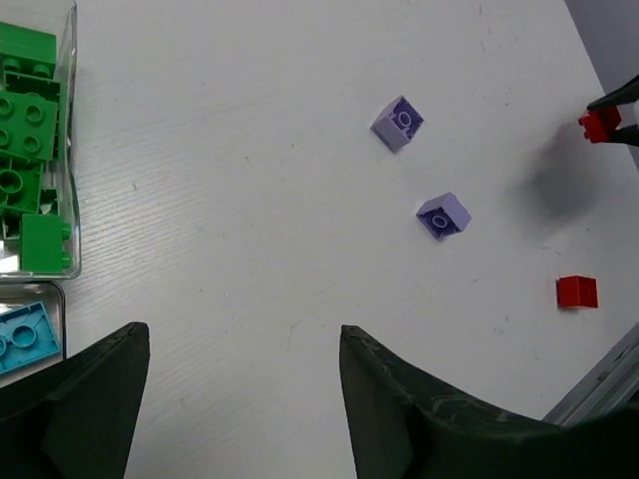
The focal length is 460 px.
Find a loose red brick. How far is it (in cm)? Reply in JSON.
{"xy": [576, 292], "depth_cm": 46.6}
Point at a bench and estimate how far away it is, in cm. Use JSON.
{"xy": [244, 174], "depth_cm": 35.1}
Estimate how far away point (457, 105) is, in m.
0.459
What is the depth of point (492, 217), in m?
0.458
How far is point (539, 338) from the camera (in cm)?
46.2
